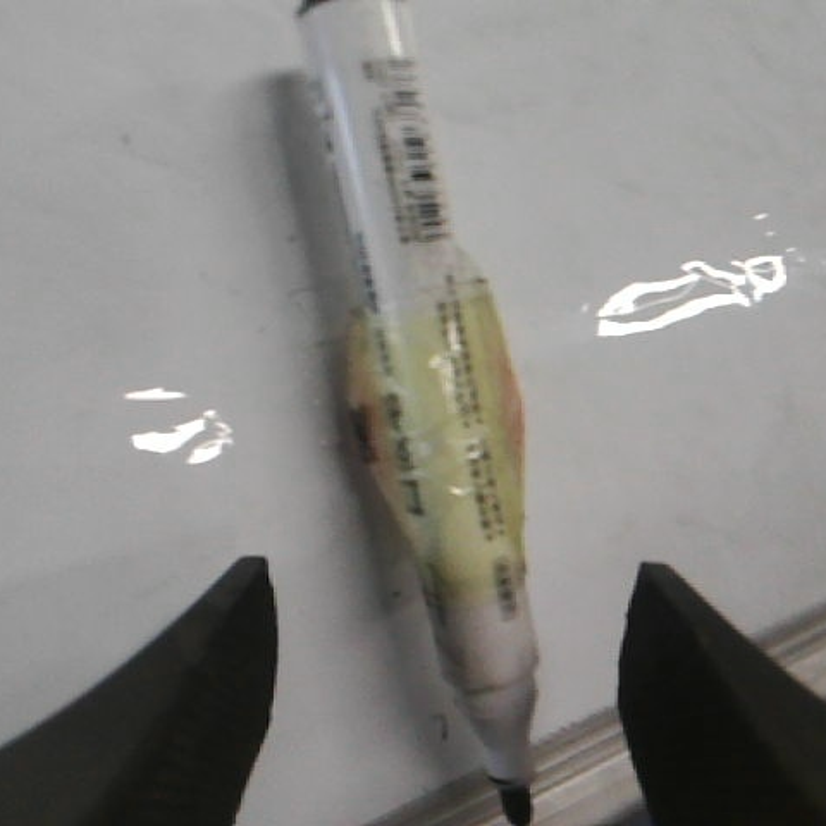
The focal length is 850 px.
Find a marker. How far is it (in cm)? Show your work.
Location: (434, 403)
Edges: (354, 428), (514, 387)
Apparent size = √((514 − 354)² + (428 − 387)²) = 165 px
Physical size ≈ 2.6 cm
Depth = focal length × physical size / apparent size = 850 × 2.6 / 165 = 13.4 cm
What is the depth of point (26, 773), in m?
0.066
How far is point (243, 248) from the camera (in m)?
0.134
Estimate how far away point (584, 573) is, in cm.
16.3
